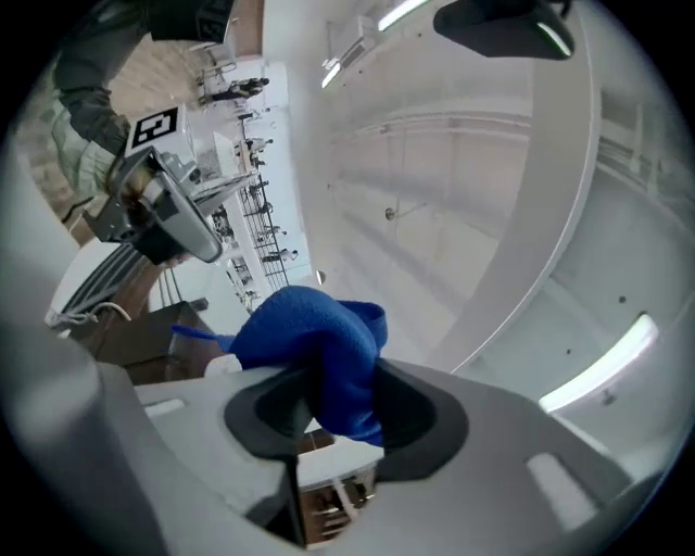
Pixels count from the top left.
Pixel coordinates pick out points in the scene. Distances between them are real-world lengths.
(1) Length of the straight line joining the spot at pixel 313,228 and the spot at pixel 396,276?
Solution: 4.34 m
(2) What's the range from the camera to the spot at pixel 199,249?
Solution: 0.13 m
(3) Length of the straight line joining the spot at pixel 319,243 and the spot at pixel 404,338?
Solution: 4.98 m
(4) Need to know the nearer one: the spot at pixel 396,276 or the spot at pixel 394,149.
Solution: the spot at pixel 394,149
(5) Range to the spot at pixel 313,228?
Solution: 6.68 m
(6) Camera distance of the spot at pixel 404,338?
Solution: 4.05 m
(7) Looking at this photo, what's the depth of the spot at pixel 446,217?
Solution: 2.25 m
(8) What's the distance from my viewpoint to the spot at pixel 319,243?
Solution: 6.93 m
